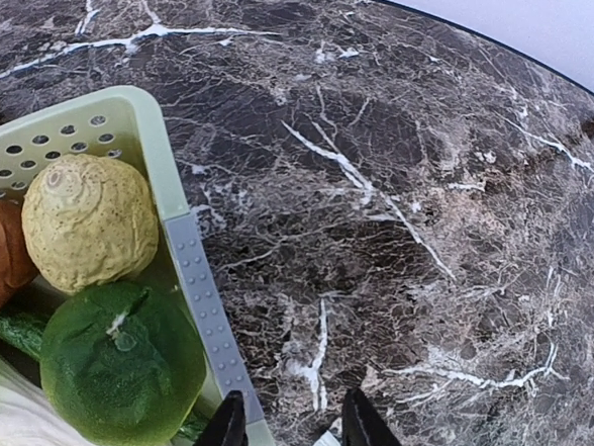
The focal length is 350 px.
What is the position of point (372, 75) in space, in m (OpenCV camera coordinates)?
(0.064, -0.124, 0.270)

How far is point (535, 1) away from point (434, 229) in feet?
1.106

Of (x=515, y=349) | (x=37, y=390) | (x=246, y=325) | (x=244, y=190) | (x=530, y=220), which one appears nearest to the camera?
(x=37, y=390)

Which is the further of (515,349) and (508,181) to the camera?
(508,181)

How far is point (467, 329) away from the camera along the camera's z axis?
23.3cm

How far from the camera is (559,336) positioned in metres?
0.259

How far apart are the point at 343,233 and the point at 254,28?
0.181 meters

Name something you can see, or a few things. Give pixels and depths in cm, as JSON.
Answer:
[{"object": "green round fruit", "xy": [119, 365], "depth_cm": 10.7}, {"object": "basket wall", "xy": [200, 279], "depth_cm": 11.7}]

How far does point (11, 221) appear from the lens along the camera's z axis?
0.130 m

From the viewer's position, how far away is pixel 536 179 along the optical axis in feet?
0.976

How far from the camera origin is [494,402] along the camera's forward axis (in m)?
0.225

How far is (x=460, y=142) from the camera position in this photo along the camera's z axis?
0.910ft

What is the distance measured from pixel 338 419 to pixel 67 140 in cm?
21.9

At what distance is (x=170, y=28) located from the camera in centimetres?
23.5

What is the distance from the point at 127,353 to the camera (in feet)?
0.365

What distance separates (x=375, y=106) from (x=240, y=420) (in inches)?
9.55

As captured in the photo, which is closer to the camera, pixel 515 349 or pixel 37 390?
pixel 37 390

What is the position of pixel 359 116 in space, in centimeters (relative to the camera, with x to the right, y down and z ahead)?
(4.8, -8.1, 25.4)
